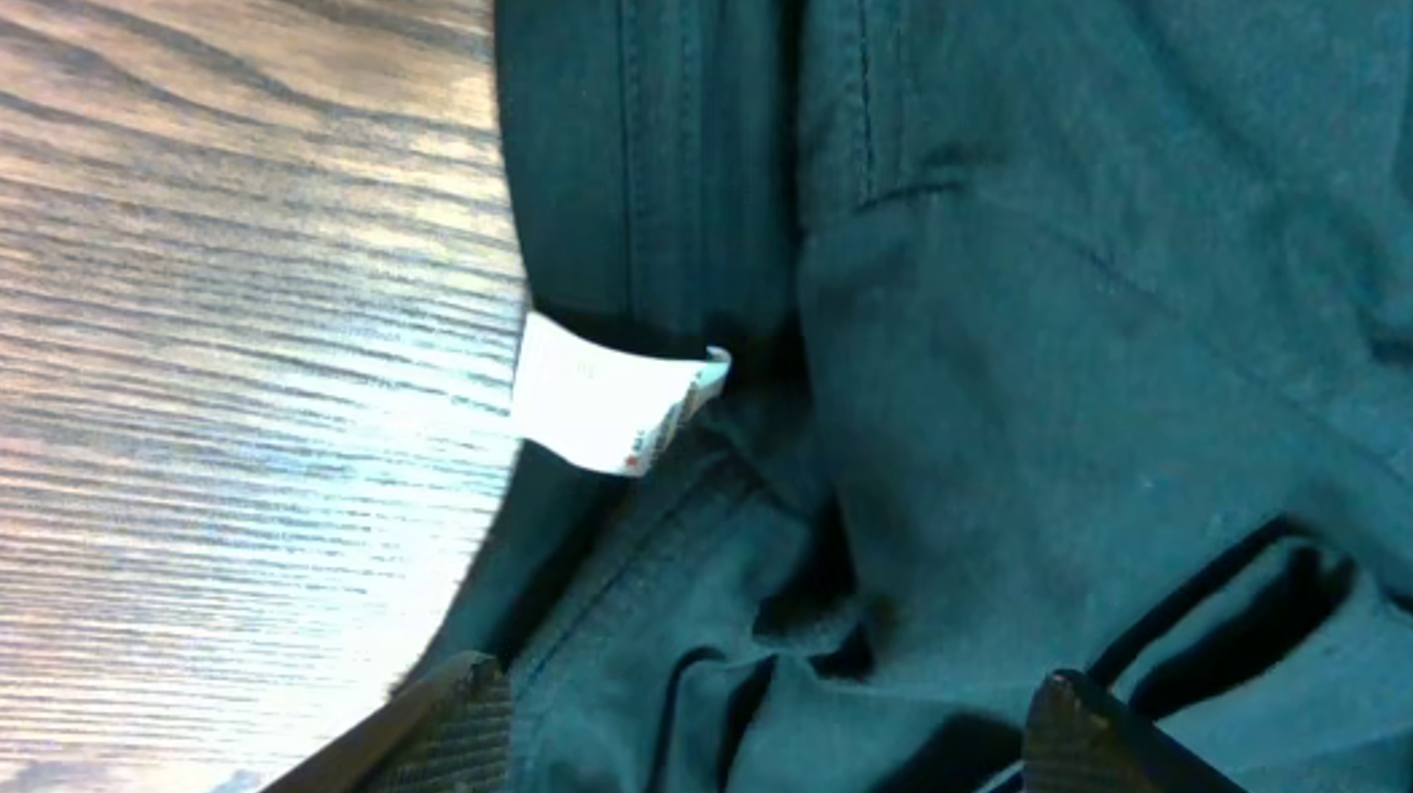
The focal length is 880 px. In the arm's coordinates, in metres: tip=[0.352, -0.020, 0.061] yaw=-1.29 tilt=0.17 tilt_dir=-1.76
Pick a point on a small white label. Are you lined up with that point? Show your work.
Small white label: at (605, 401)
Going straight down, the gripper lands at: (712, 401)
Error right in the picture: about -0.018 m
Error up in the picture: about 0.000 m
Picture right, in the arm's axes = (cos(yaw), sin(yaw)) = (cos(-1.29), sin(-1.29)) = (0.277, -0.961)
Picture up, in the arm's axes = (-sin(yaw), cos(yaw)) = (0.961, 0.277)
Move = error right * picture right + error up * picture up = -0.018 * (0.277, -0.961) + 0.000 * (0.961, 0.277) = (-0.005, 0.017) m
Target = tip + move = (0.352, -0.020) + (-0.005, 0.017) = (0.347, -0.003) m
Distance to move = sqrt((-0.005)^2 + 0.017^2) = 0.018 m
Lined up (within 0.02 m)? 0.018 < 0.02, so yes
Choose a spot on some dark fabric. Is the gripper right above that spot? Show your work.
Dark fabric: at (1121, 192)
Going straight down, the gripper lands at: (712, 401)
Error right in the picture: about 0.068 m
Error up in the picture: about 0.033 m
Picture right, in the arm's axes = (cos(yaw), sin(yaw)) = (cos(-1.29), sin(-1.29)) = (0.277, -0.961)
Picture up, in the arm's axes = (-sin(yaw), cos(yaw)) = (0.961, 0.277)
Move = error right * picture right + error up * picture up = 0.068 * (0.277, -0.961) + 0.033 * (0.961, 0.277) = (0.051, -0.056) m
Target = tip + move = (0.352, -0.020) + (0.051, -0.056) = (0.403, -0.076) m
Distance to move = sqrt(0.051^2 + (-0.056)^2) = 0.076 m
Lined up (within 0.02 m)? 0.076 >= 0.02, so no
